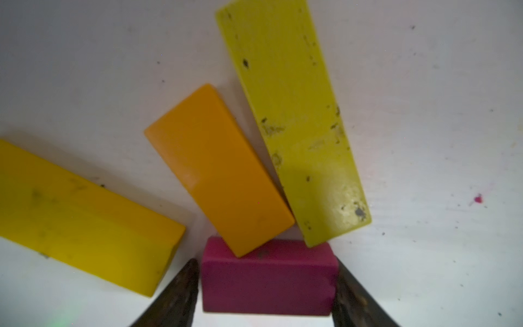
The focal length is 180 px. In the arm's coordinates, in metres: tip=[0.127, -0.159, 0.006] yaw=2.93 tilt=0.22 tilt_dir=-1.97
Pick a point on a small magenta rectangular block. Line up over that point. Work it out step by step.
Small magenta rectangular block: pixel (282, 279)
Spot straight below the gripper: (260, 264)
Offset right in the picture ≈ 0.009 m
Offset up in the picture ≈ 0.006 m, ignoring height (the point only appears below the landing spot because of the viewpoint)
Picture right, in the arm's axes = (cos(yaw), sin(yaw)) = (cos(2.93), sin(2.93)) = (-0.978, 0.210)
Picture up, in the arm's axes = (-sin(yaw), cos(yaw)) = (-0.210, -0.978)
Move = offset right × picture right + offset up × picture up = 0.009 × (-0.978, 0.210) + 0.006 × (-0.210, -0.978) = (-0.010, -0.004) m
New position = tip + move = (0.127, -0.159) + (-0.010, -0.004) = (0.117, -0.163) m
Length of the move = √((-0.010)² + (-0.004)²) = 0.011 m
Lined up already (within 0.02 m)? 0.011 < 0.02, so yes
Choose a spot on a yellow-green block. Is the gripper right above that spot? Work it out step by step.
Yellow-green block: pixel (267, 29)
Spot straight below the gripper: (260, 264)
Offset right in the picture ≈ 0.003 m
Offset up in the picture ≈ 0.098 m
Picture right, in the arm's axes = (cos(yaw), sin(yaw)) = (cos(2.93), sin(2.93)) = (-0.978, 0.210)
Picture up, in the arm's axes = (-sin(yaw), cos(yaw)) = (-0.210, -0.978)
Move = offset right × picture right + offset up × picture up = 0.003 × (-0.978, 0.210) + 0.098 × (-0.210, -0.978) = (-0.024, -0.095) m
New position = tip + move = (0.127, -0.159) + (-0.024, -0.095) = (0.103, -0.254) m
Length of the move = √((-0.024)² + (-0.095)²) = 0.098 m
Lined up (within 0.02 m)? 0.098 ≥ 0.02, so no
